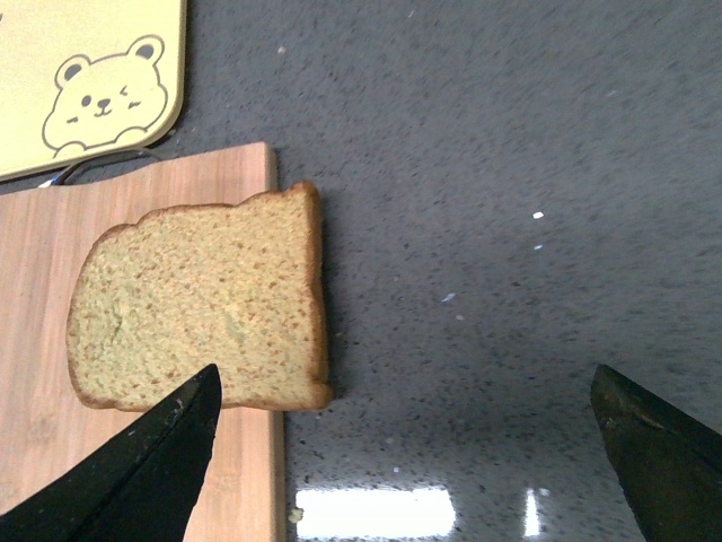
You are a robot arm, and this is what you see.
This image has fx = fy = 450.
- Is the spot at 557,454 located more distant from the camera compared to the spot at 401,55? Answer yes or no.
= no
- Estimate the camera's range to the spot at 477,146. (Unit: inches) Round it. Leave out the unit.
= 10
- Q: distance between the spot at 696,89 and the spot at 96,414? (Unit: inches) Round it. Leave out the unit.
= 15
